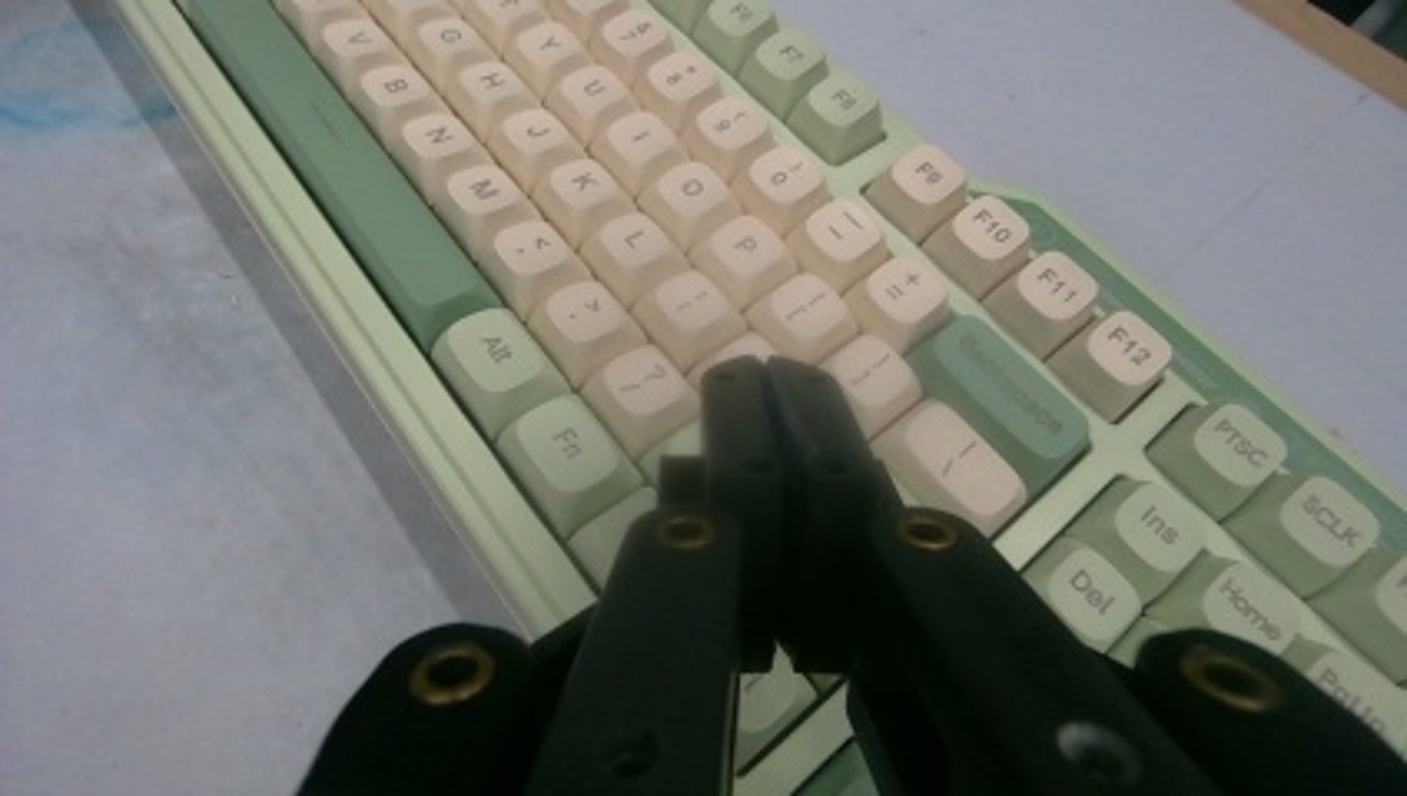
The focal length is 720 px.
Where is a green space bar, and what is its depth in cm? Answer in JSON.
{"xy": [423, 273], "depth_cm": 14.1}
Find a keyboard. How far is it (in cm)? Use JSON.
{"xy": [589, 197], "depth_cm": 15.5}
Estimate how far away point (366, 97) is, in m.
0.162
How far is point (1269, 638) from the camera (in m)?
0.109
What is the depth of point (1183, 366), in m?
0.156
